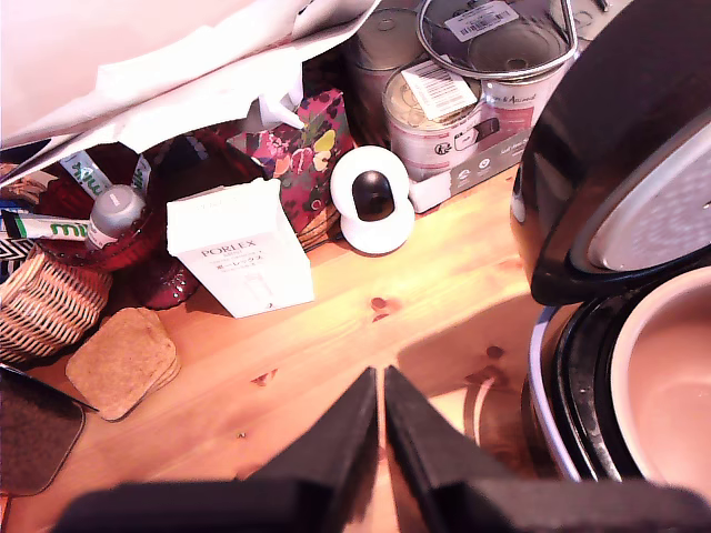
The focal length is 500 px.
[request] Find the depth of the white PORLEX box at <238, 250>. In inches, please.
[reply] Somewhere near 18.6 in.
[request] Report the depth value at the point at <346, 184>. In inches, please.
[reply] 21.1 in, roughly.
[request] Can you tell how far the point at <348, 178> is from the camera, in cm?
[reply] Estimated at 53.2 cm.
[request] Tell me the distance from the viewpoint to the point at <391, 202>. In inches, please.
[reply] That's 21.7 in.
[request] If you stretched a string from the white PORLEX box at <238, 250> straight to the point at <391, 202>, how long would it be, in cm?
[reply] Looks like 17.8 cm.
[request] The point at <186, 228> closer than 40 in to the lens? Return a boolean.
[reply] True
